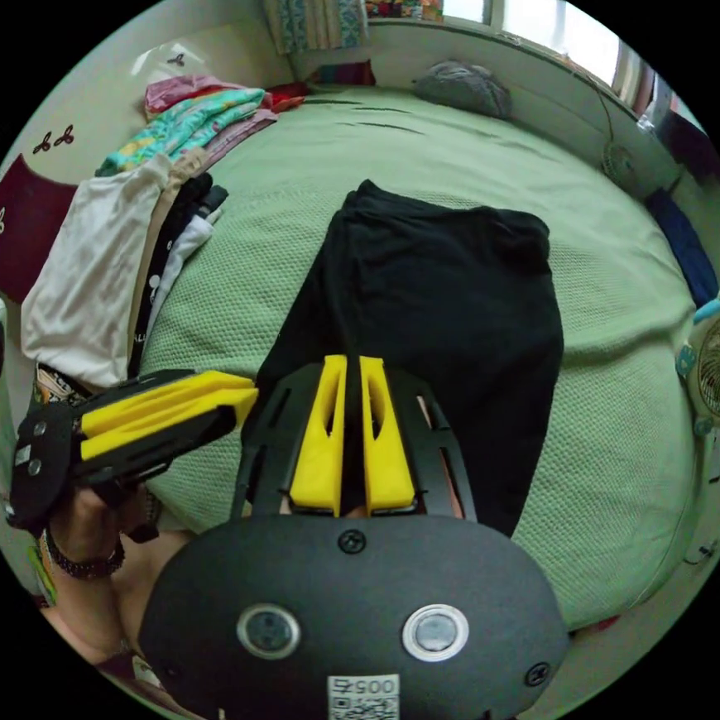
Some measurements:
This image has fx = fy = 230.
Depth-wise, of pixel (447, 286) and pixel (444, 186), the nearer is pixel (447, 286).
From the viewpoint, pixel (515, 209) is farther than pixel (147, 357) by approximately four centimetres.
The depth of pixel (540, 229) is twenty-two centimetres.
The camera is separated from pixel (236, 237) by twenty-nine centimetres.
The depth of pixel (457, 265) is twenty-five centimetres.
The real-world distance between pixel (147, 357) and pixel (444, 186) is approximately fifty-three centimetres.
